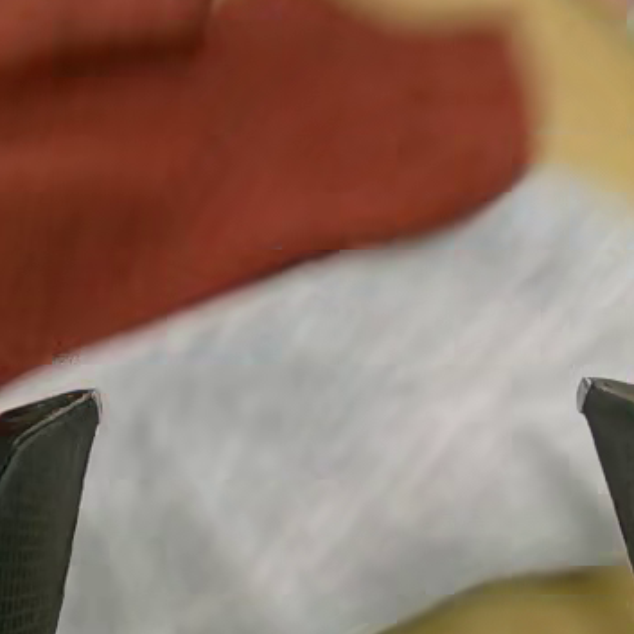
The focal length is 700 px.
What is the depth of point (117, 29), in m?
0.190
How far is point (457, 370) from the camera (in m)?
0.166
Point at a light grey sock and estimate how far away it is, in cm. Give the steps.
Location: (343, 444)
Edge pixels: (281, 277), (414, 614)
Apparent size = sqrt((414 - 281)^2 + (614 - 277)^2) = 362 px
Actual size: about 8.2 cm
Distance = focal length * actual size / apparent size = 700 * 8.2 / 362 = 15.9 cm
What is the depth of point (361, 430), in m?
0.157
